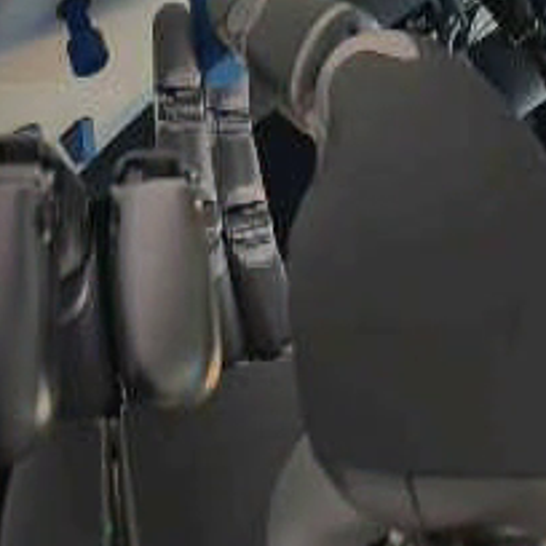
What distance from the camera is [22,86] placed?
0.121 meters

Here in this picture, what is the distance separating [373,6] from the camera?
359mm

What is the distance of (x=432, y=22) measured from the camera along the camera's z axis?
118.6 cm

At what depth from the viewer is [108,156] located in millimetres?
305

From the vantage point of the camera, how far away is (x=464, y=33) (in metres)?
1.054

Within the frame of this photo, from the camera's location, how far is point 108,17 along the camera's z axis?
0.115 metres

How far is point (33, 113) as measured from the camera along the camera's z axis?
0.472 feet

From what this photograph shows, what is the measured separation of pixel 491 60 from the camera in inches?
43.55
